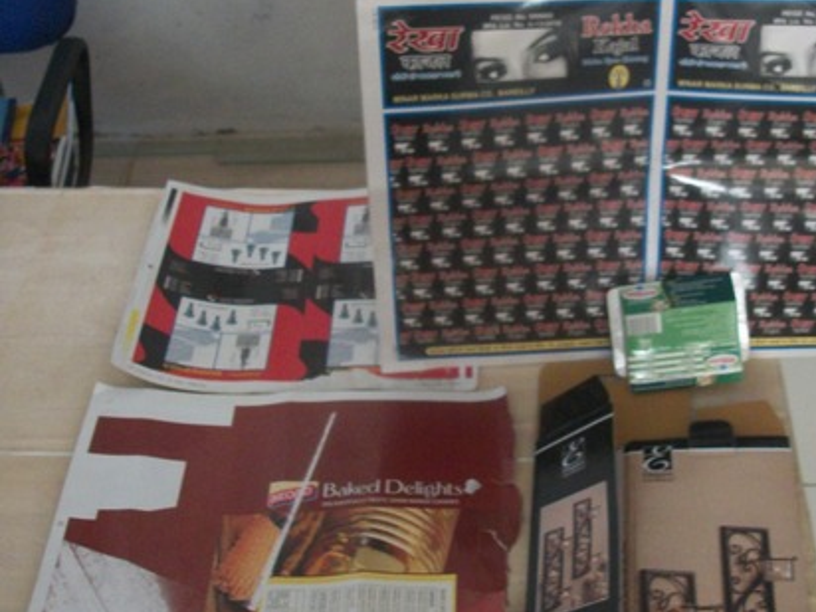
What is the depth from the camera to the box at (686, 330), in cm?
116.1
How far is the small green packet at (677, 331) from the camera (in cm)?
116.1
